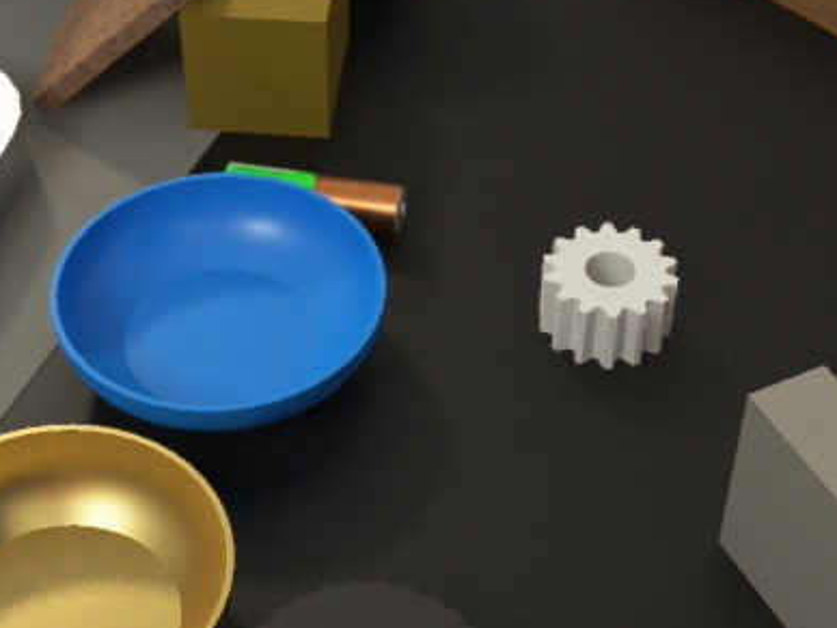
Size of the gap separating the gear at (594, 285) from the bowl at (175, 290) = 41 mm
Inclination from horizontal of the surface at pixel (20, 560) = 0 degrees
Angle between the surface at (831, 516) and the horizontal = 90 degrees
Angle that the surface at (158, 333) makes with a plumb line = 90 degrees
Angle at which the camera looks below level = 46 degrees
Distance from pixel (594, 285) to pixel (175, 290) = 112 mm
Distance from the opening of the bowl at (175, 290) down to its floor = 20 mm
